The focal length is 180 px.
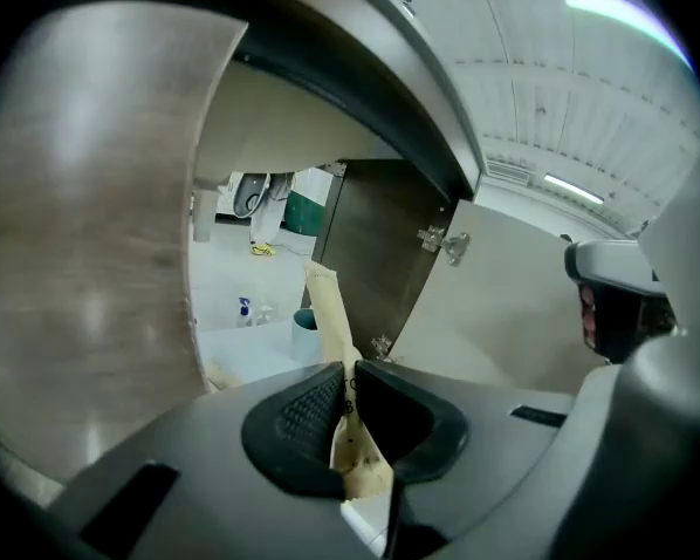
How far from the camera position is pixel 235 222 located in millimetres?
2383

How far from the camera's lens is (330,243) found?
589 mm

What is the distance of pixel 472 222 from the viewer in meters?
0.26

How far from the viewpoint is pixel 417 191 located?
351 mm

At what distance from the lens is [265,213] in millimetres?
1348

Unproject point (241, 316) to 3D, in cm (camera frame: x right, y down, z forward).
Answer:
(-39.7, 13.7, 58.1)

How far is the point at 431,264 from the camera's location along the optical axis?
336mm

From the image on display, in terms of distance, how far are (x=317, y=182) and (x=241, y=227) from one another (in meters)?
1.89

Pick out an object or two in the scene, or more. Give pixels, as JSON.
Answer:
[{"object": "pouch", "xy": [327, 311]}]

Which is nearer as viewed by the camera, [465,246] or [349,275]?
[465,246]

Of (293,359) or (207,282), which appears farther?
(207,282)

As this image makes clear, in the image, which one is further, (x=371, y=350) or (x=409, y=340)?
(x=371, y=350)

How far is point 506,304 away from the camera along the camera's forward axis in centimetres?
23.1

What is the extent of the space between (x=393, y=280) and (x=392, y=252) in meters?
0.07

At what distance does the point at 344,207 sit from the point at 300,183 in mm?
3275

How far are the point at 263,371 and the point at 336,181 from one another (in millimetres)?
600

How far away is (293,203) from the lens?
261.5cm

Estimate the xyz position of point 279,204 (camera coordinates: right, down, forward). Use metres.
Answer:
(-0.597, -0.640, 1.359)
